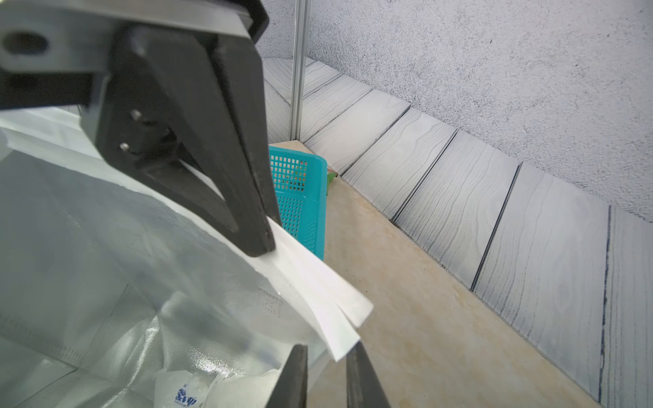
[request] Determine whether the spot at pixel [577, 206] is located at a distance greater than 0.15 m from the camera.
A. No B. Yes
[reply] B
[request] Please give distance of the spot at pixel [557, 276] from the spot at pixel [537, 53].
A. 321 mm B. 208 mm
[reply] A
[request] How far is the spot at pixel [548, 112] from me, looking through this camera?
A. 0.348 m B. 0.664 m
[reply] A
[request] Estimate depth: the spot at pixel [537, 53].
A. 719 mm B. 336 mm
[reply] B
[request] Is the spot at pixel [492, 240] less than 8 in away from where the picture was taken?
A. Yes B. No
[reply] B
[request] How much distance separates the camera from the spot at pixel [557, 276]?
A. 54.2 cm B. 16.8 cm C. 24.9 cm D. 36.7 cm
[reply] D
